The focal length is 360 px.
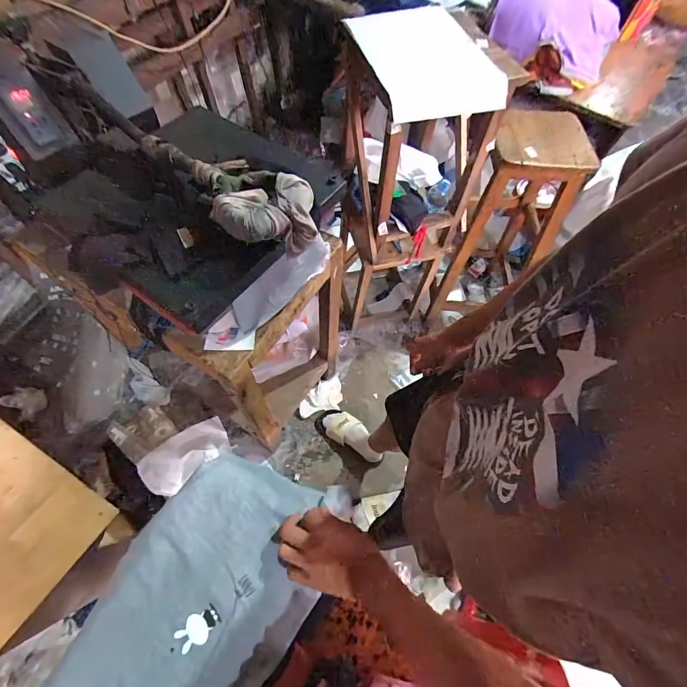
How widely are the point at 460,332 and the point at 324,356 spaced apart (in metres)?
0.784

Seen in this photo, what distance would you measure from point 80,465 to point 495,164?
1.617m

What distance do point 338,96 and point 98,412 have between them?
1726mm

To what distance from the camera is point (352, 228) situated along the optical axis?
1.186m

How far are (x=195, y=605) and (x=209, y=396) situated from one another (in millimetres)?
911

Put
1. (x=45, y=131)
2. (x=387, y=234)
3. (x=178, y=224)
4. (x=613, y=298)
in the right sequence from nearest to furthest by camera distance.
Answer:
(x=613, y=298) → (x=178, y=224) → (x=45, y=131) → (x=387, y=234)

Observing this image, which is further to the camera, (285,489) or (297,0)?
(297,0)

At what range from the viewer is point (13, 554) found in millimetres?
666

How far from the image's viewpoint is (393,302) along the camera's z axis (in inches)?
66.67

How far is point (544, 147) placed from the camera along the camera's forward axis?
1.111 metres

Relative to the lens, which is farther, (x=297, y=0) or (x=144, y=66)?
(x=297, y=0)

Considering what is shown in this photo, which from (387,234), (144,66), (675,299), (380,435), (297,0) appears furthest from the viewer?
(297,0)

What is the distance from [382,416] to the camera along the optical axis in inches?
58.64

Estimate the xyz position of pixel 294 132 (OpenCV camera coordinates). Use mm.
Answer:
(-284, -1221, 2107)

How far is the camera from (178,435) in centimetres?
121.5

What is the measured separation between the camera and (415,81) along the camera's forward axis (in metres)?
0.714

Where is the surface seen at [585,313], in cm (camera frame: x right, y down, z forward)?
(14.2, -1.7, 21.3)

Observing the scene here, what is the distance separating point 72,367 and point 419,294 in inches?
53.99

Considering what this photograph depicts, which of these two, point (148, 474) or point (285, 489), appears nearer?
point (285, 489)

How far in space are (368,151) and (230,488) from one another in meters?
0.966

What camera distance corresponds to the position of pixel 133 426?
1262 millimetres

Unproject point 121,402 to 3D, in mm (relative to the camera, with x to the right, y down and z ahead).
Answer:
(-827, 222, 1357)

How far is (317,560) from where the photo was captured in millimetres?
490
